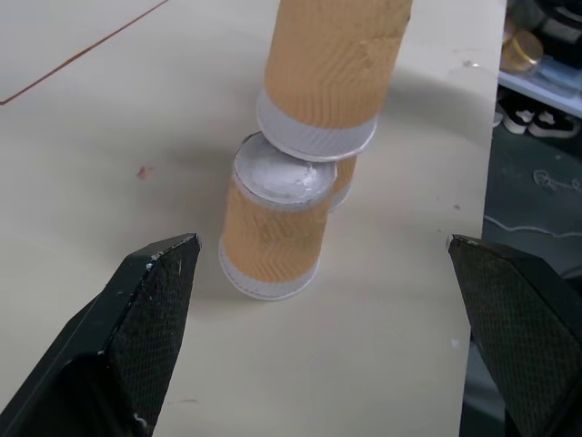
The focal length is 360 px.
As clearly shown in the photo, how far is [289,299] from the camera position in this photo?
230 millimetres

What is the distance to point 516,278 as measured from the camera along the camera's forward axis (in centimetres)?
7.3

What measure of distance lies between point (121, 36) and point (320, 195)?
1.014 feet

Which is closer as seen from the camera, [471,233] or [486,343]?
[486,343]

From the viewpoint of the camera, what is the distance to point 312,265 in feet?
0.735

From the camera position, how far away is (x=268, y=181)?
0.561 feet

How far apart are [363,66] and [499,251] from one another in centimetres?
9.0

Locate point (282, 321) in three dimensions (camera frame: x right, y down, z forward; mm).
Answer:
(-5, 63, 221)

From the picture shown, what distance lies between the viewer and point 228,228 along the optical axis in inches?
7.89

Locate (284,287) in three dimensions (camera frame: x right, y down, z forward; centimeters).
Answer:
(-0.4, 4.1, 21.7)

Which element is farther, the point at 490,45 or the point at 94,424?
the point at 490,45

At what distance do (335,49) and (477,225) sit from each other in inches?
8.64

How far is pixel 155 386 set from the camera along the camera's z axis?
72mm

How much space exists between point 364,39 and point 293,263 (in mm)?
118

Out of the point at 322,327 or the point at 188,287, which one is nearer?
the point at 188,287

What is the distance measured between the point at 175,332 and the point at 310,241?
121 mm

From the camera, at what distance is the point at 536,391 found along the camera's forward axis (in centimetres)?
6.6

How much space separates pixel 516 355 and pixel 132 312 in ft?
0.246

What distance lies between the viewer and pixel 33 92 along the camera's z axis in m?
0.293

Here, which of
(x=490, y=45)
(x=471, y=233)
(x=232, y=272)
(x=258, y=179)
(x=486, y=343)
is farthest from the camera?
(x=490, y=45)

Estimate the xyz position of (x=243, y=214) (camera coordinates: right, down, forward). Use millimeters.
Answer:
(-23, -3, 180)

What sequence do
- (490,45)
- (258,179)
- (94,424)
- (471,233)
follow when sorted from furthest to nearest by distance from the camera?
(490,45), (471,233), (258,179), (94,424)

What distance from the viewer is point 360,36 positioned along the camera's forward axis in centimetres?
13.0
